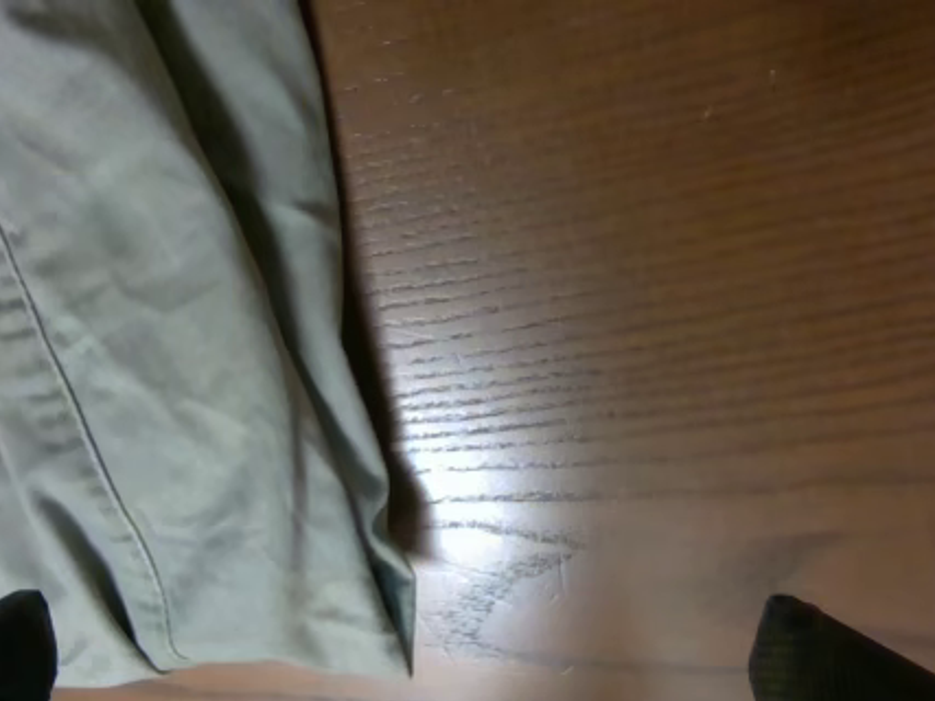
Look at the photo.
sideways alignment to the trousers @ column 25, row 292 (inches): 4 to the left
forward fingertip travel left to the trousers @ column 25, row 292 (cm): 12
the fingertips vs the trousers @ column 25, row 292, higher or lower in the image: lower
